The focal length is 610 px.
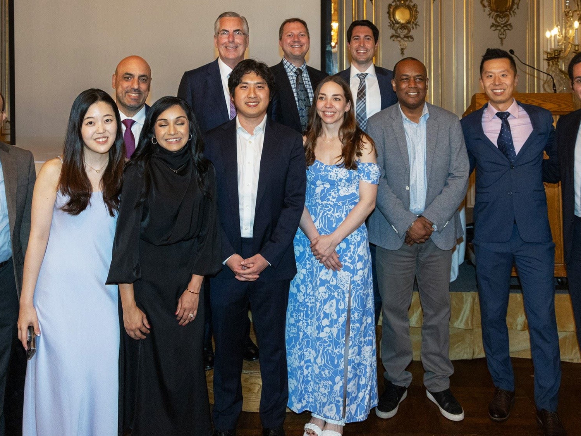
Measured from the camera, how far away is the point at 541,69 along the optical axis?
7.21 m

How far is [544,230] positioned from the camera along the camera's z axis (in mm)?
2910

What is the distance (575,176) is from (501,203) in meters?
0.34

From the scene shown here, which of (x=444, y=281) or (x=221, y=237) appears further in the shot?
(x=444, y=281)

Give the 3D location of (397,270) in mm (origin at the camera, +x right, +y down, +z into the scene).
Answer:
(529, 260, 3051)

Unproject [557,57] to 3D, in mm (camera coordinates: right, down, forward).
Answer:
(2949, -1767, 6823)

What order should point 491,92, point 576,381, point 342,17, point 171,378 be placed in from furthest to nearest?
1. point 342,17
2. point 576,381
3. point 491,92
4. point 171,378

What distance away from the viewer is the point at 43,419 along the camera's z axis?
7.48ft

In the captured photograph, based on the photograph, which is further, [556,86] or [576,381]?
[556,86]

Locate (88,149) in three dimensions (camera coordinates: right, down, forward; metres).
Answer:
(-0.77, -0.26, 2.32)

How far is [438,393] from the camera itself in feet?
10.2

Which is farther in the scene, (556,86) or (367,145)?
(556,86)

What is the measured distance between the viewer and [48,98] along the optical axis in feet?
19.6

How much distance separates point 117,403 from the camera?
2.36m

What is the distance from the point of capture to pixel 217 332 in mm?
2661

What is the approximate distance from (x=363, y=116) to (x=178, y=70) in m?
2.96

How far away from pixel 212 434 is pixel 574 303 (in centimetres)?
176

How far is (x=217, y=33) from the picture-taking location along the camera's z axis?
332 cm

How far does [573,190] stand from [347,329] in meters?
1.20

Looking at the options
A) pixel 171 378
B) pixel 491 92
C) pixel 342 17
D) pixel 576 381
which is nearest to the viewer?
pixel 171 378

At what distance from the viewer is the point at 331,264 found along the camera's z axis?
2728mm

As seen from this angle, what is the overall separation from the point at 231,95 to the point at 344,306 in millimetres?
1060

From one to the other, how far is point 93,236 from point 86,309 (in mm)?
275
